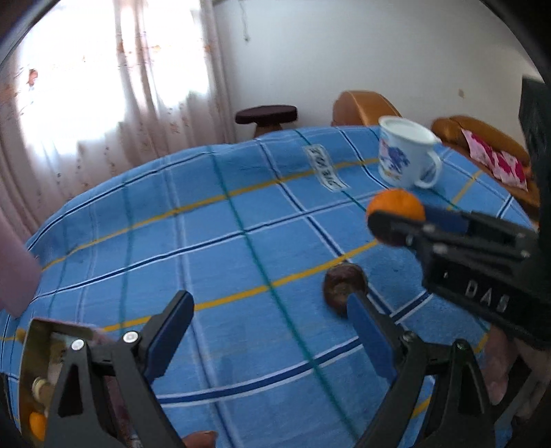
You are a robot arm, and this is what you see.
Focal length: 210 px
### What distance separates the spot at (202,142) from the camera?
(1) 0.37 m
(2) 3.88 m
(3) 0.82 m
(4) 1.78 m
4

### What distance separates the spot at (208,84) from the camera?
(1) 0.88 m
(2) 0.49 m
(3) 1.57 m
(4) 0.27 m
3

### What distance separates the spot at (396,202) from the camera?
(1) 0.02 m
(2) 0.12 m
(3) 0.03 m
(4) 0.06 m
2

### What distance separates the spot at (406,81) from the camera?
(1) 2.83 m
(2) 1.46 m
2

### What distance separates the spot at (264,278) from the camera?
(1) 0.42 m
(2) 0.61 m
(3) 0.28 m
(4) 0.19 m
4

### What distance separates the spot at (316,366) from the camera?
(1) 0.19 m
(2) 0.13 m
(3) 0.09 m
2

